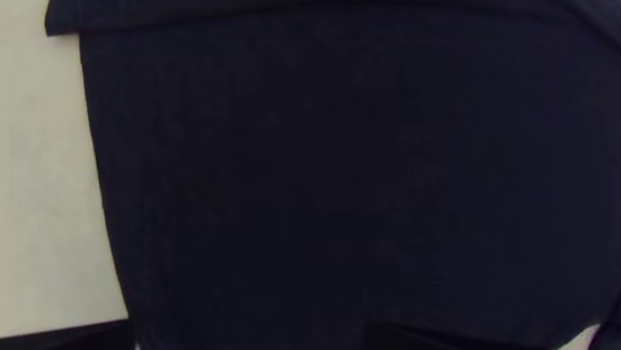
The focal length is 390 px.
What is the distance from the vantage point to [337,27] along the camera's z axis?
23.3cm

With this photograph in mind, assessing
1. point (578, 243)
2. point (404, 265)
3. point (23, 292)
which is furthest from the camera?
point (578, 243)

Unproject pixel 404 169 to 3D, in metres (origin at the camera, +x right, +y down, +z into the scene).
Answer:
(0.061, -0.004, 0.248)

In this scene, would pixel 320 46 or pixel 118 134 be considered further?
pixel 320 46

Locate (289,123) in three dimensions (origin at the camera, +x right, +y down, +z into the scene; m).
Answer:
(-0.012, -0.030, 0.227)

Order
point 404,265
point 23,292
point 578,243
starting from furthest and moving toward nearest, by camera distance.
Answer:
point 578,243
point 404,265
point 23,292

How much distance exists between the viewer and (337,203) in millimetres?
237

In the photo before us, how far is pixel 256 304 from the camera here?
0.22 m

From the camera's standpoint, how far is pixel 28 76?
182 mm

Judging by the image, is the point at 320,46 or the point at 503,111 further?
the point at 503,111

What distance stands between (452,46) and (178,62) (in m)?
0.19

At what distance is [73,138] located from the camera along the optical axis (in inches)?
7.57

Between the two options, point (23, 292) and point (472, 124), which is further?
point (472, 124)

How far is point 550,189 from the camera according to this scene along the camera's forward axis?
297 mm

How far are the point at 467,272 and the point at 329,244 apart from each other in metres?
0.12

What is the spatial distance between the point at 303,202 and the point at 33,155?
0.541ft

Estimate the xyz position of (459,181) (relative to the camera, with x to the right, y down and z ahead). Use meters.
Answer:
(0.106, 0.002, 0.262)

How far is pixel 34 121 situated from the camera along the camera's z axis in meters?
0.18

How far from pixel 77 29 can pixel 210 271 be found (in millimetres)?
166

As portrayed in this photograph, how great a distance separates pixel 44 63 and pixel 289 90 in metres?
0.15

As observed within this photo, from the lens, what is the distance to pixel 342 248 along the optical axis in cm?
23.9

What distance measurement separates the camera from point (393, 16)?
243mm

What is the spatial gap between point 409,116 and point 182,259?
0.17m
